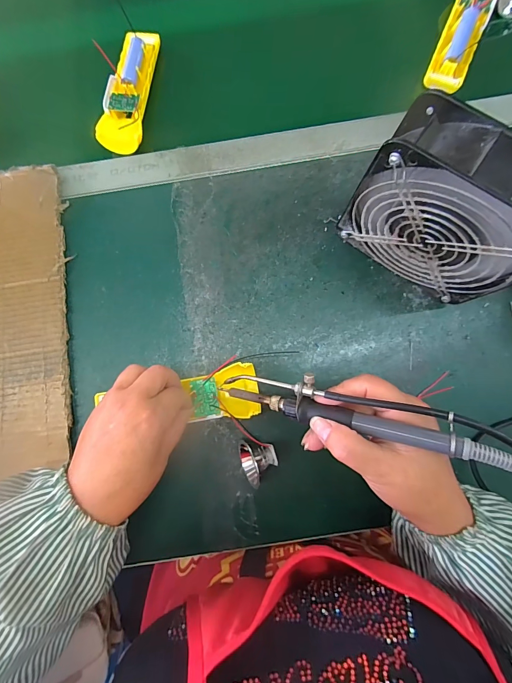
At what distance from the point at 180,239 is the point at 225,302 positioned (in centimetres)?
8.9

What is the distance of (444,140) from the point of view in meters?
0.229

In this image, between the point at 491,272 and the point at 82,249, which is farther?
the point at 82,249

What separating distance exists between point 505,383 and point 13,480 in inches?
18.01

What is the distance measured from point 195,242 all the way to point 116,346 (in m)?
0.145

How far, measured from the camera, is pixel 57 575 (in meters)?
0.209

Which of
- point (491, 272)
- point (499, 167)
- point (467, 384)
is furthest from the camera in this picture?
point (467, 384)

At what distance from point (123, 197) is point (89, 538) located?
33.4 cm

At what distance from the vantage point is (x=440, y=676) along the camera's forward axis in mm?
195

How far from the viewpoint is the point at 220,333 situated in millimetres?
351

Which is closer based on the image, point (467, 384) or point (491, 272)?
point (491, 272)

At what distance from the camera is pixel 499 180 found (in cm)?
21.4

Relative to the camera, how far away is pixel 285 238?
36.2 cm

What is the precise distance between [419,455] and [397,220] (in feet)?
0.616

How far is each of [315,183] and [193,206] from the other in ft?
0.469

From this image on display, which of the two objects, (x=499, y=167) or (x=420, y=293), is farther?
(x=420, y=293)

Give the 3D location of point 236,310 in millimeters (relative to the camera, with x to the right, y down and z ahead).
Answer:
(-22, -35, 354)

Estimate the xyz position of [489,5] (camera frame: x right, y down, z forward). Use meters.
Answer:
(0.275, -0.399, 0.373)

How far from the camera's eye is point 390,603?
231 mm

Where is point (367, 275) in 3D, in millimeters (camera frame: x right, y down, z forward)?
(121, -74, 361)

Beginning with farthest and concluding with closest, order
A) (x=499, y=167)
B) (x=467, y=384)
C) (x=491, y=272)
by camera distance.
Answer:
(x=467, y=384)
(x=491, y=272)
(x=499, y=167)

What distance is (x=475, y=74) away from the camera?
3.473 ft

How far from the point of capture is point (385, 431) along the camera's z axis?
227 millimetres
